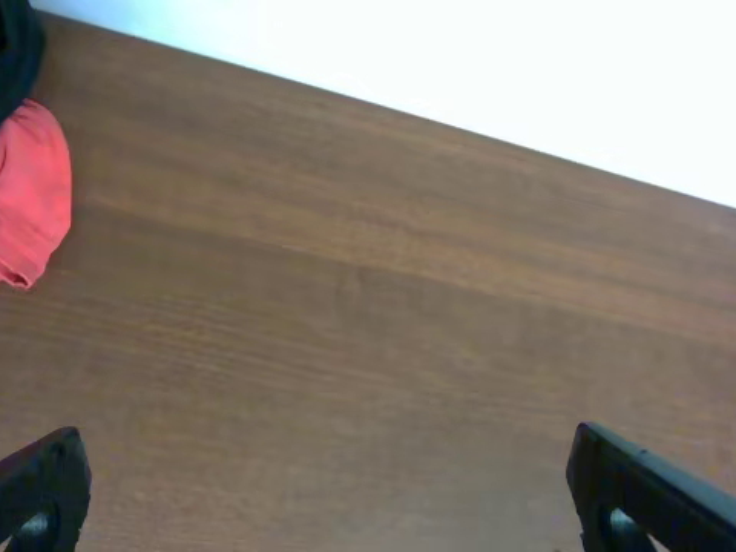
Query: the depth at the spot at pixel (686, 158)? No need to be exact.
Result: 47 cm or so.
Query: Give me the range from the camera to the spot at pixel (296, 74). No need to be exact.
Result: Looks like 42 cm.
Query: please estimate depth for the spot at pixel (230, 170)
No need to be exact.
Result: Its depth is about 38 cm.
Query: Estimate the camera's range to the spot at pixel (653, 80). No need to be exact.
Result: Depth: 38 cm.
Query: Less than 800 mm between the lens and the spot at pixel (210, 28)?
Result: Yes
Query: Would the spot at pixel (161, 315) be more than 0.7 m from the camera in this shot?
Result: No
